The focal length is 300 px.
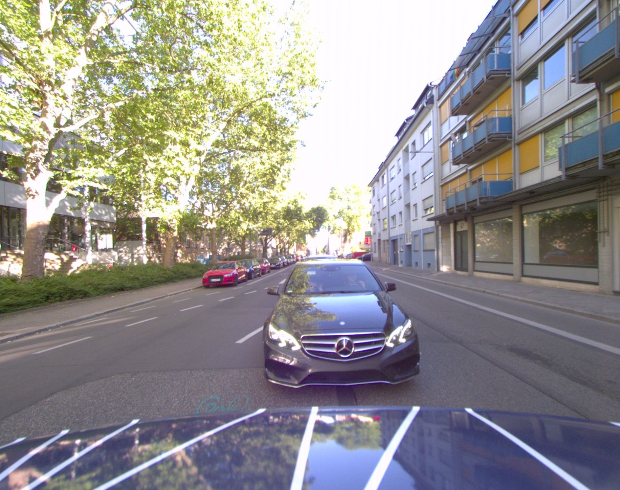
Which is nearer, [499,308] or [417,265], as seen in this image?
[499,308]

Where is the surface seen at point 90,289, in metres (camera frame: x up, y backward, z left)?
(-1.80, -12.09, 8.77)

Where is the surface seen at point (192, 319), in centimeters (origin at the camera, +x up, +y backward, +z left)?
(-211, -846, 333)

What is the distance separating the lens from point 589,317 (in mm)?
6978

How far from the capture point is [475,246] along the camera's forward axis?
54.2 feet

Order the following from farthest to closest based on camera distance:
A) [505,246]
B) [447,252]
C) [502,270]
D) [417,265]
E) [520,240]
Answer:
1. [417,265]
2. [447,252]
3. [505,246]
4. [502,270]
5. [520,240]

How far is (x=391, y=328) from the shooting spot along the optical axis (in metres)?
3.32

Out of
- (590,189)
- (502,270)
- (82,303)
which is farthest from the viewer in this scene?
(502,270)

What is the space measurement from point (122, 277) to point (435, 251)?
19235mm

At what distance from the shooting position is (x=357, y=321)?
3.45 m

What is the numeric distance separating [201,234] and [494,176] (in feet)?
154

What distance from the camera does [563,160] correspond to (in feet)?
28.5

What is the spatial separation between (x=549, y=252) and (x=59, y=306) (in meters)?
22.8

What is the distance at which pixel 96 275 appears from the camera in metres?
13.7

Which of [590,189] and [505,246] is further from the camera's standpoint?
[505,246]

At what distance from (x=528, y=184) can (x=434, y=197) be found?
9.72 meters

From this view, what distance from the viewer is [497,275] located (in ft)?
47.7

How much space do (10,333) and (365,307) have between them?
28.7ft

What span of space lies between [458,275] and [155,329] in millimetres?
17042

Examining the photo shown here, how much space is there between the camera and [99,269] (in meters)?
14.5

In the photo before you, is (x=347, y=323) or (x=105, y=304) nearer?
(x=347, y=323)

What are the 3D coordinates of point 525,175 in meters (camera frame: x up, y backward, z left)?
(2.89, -12.52, -9.07)

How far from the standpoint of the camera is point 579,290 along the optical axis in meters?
9.79
